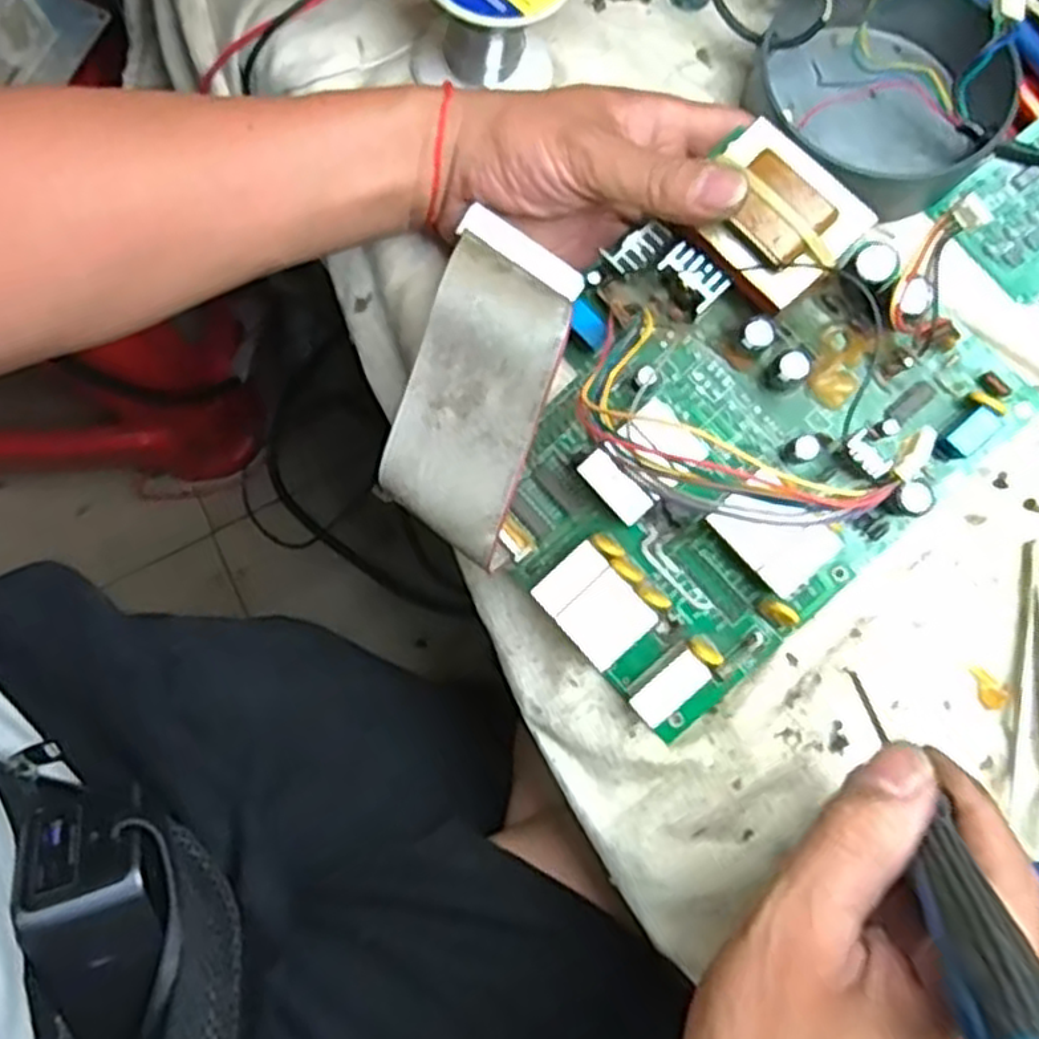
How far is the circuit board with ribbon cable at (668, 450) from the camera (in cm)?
33.3
